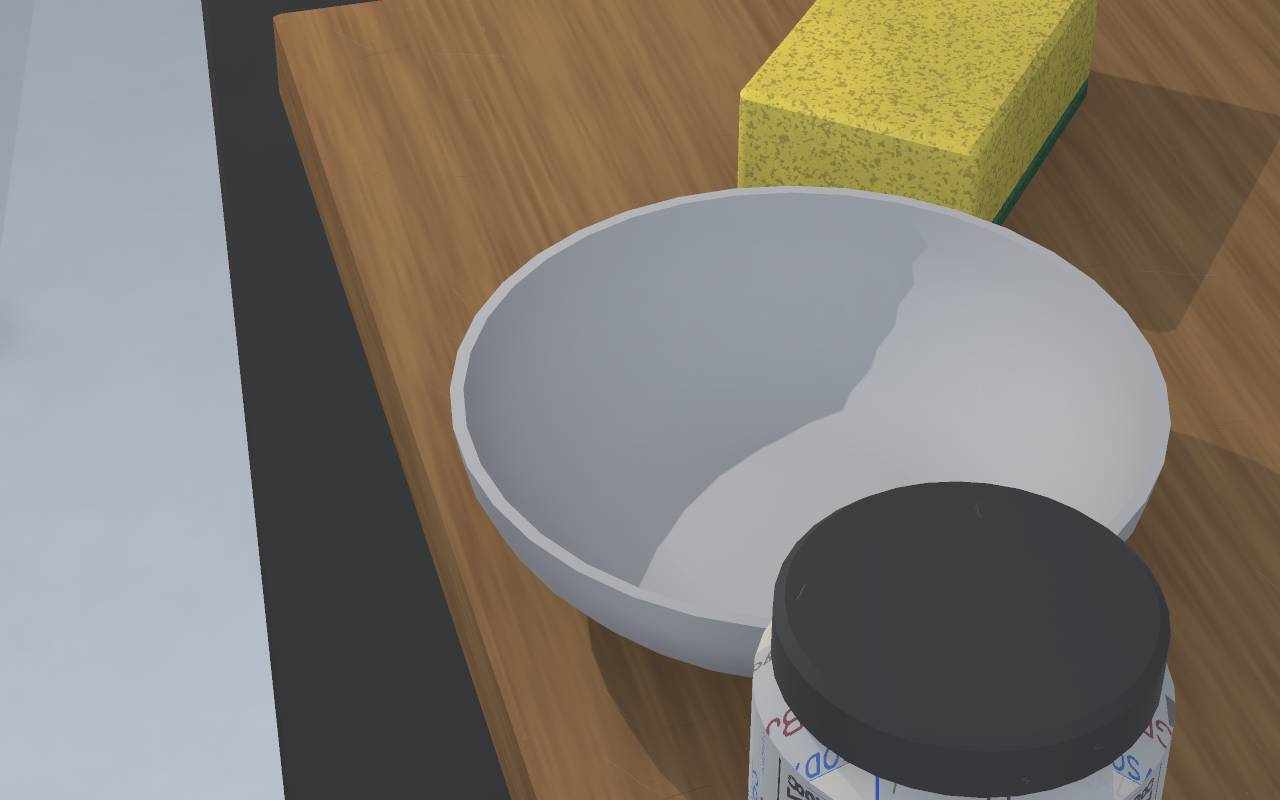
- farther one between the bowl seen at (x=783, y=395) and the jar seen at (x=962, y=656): bowl
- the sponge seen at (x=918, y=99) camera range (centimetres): 73.6
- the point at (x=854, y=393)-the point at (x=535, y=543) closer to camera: point at (x=535, y=543)
